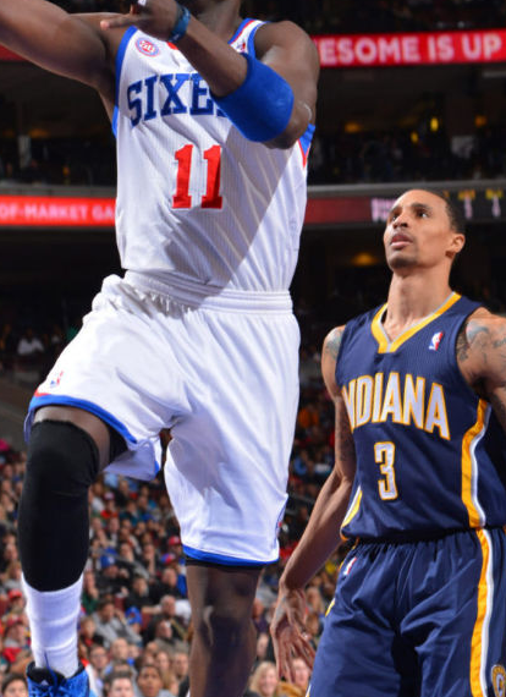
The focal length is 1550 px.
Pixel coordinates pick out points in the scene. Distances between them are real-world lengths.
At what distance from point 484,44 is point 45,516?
999 inches

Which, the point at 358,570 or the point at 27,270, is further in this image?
the point at 27,270

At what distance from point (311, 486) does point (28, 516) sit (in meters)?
19.6

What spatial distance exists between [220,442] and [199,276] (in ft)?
1.48

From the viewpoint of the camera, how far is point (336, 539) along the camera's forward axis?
5528 mm

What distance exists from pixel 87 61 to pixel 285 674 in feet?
7.73

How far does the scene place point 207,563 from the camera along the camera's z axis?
425 cm

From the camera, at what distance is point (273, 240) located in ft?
14.2

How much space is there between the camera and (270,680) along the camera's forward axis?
41.6 feet

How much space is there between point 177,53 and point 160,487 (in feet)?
58.7

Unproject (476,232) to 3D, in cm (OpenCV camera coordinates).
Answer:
(443, -230, 3101)

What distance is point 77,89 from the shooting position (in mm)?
29302

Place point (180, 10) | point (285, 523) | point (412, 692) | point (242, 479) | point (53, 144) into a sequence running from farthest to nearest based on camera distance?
point (53, 144)
point (285, 523)
point (412, 692)
point (242, 479)
point (180, 10)

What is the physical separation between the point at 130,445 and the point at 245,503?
43 cm

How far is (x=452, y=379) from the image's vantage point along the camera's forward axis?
5.10 meters

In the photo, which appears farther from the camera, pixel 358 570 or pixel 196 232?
pixel 358 570

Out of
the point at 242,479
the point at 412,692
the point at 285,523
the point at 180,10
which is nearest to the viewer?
the point at 180,10

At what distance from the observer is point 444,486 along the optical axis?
506 cm

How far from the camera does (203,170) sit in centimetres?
416

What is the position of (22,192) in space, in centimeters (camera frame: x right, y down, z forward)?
(-385, -260, 2565)

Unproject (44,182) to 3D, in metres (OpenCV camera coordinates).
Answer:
(-3.54, -2.81, 26.10)

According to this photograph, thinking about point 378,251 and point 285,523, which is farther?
point 378,251

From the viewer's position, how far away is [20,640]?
12914 mm
